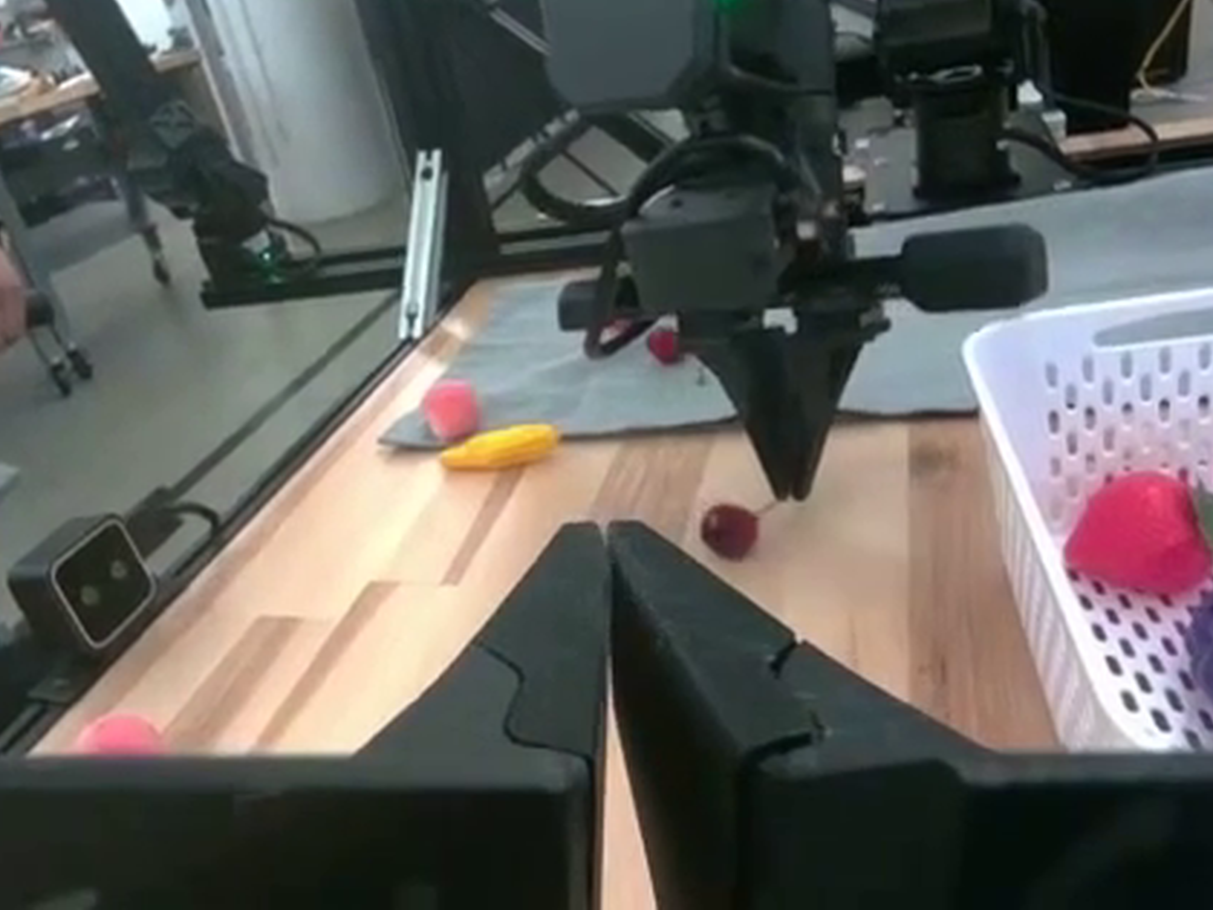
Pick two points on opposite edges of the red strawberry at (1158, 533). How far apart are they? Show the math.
Physical size ≈ 3.7 cm
Edge pixels: (1135, 592), (1179, 482)
Apparent size = √((1179 - 1135)² + (592 - 482)²) = 118 px
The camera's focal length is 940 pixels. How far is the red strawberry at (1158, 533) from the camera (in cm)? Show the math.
Distance = focal length × physical size / apparent size = 940 × 3.7 / 118 = 29.5 cm
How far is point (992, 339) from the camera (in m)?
0.303
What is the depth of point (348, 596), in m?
0.408
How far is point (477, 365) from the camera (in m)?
0.591
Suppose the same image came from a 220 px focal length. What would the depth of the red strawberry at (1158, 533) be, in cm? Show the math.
Distance = focal length × physical size / apparent size = 220 × 3.7 / 118 = 6.9 cm
